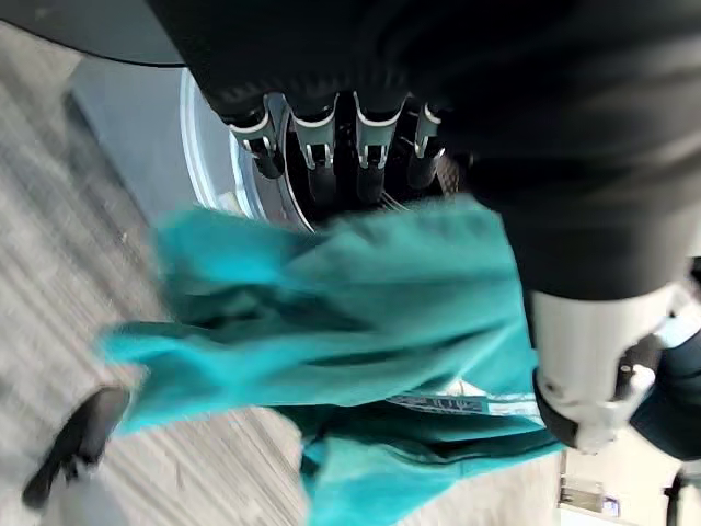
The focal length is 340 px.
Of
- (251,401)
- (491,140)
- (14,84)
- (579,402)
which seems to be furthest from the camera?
(14,84)

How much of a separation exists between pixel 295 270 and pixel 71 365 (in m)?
0.56

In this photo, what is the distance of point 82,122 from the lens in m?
0.52

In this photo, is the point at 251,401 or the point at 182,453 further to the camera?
the point at 182,453

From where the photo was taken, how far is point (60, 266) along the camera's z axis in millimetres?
500

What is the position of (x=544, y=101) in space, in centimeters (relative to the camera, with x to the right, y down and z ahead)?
(2.8, -2.7, 5.2)

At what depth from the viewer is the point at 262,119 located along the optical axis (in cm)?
12.0

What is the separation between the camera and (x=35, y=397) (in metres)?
0.48

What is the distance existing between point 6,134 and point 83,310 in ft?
0.84

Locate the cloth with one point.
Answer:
[363, 285]

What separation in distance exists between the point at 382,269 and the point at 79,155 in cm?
59.5

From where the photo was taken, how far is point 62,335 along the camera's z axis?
504mm

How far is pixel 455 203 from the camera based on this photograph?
0.502 feet

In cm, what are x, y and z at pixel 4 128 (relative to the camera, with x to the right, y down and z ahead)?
(-47.2, -20.7, 45.0)

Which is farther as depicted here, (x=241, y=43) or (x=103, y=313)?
(x=103, y=313)

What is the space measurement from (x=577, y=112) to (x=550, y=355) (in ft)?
0.20

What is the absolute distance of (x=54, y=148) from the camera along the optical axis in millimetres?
493

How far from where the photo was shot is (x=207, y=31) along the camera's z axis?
68 mm
